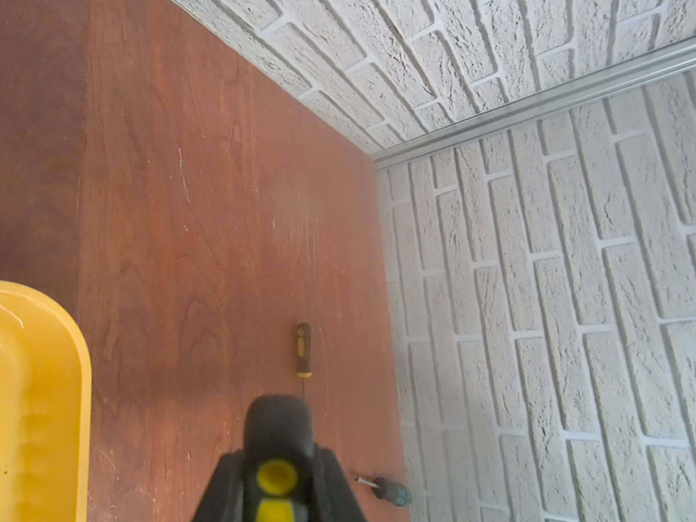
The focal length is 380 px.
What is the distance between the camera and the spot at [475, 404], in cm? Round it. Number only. 76
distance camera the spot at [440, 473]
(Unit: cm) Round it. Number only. 77
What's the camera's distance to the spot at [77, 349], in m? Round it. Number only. 0.19
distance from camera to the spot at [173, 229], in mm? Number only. 340
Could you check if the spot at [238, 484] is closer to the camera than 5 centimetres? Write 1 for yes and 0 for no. 0
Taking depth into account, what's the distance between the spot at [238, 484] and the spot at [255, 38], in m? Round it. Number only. 0.53
